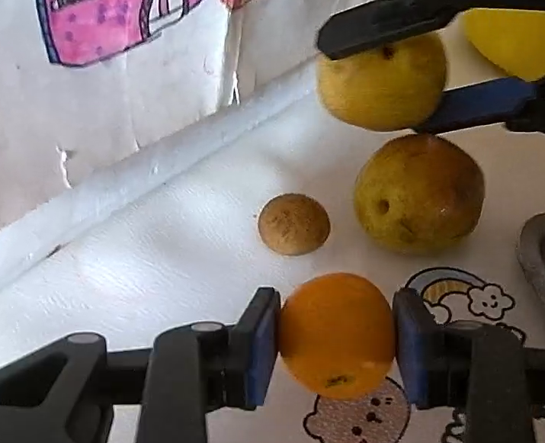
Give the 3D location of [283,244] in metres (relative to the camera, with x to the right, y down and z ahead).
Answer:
(0.005, 0.009, 0.228)

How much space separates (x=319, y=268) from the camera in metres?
0.233

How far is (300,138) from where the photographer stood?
0.302 m

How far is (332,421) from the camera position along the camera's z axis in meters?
0.180

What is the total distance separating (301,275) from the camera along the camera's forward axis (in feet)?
0.747

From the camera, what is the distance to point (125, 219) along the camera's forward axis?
234 mm

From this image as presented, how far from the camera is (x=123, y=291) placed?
20.8 centimetres

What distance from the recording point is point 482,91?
21.9 cm

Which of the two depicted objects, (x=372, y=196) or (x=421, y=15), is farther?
(x=372, y=196)

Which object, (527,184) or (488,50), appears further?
(488,50)

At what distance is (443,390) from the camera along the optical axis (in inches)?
4.19

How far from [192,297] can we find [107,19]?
0.345ft

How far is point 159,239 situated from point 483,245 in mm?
149

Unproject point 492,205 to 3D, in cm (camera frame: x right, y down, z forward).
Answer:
(11.5, -0.7, 28.2)

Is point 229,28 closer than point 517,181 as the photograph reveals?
Yes

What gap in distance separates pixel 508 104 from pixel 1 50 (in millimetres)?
189

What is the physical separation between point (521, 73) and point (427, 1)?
0.261 meters

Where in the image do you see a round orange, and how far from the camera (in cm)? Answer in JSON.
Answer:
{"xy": [336, 335], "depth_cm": 13.8}
